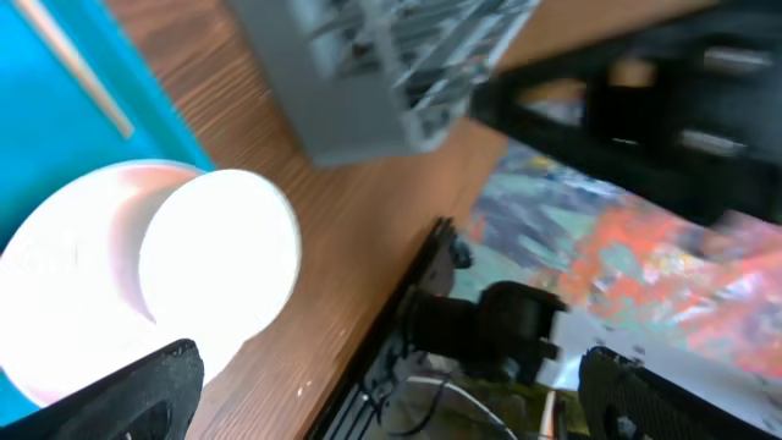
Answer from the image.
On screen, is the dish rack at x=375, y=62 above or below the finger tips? above
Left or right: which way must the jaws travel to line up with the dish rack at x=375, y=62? left
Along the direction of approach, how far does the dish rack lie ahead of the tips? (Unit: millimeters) 196 mm
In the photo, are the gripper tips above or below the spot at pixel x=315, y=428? above
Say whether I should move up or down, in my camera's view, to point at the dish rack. up
